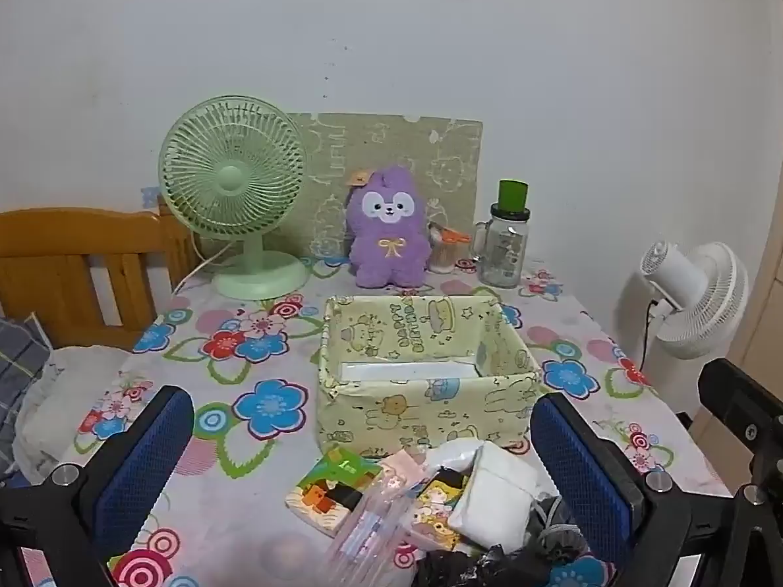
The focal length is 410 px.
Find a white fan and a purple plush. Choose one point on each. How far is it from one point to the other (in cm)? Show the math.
White fan: pixel (702, 286), depth ≈ 65.5 cm
Purple plush: pixel (387, 209), depth ≈ 68.8 cm
Gap in the image plane ≈ 71.7 cm
Depth gap = 68.8 - 65.5 = 3.3 cm
Total distance = √(gap in the image plane² + depth gap²) = √(71.7² + 3.3²) = 71.8 cm
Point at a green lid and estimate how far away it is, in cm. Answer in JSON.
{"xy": [511, 192], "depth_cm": 64.3}
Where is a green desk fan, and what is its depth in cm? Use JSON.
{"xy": [232, 156], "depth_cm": 51.4}
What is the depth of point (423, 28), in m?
0.643
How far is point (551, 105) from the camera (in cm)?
70.3
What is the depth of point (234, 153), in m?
0.513
